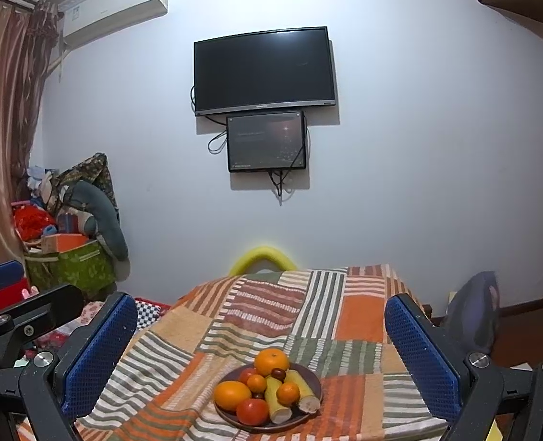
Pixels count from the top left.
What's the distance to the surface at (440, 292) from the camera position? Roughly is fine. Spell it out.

one hundred forty-seven centimetres

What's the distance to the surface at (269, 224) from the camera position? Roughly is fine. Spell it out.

one hundred fifty-five centimetres

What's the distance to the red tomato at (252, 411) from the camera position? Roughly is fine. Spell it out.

thirty-eight centimetres

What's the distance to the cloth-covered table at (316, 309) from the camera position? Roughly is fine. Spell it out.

seventy-three centimetres

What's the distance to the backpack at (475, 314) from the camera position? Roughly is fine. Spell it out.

one hundred eighteen centimetres

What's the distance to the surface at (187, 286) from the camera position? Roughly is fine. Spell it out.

one hundred sixty-nine centimetres

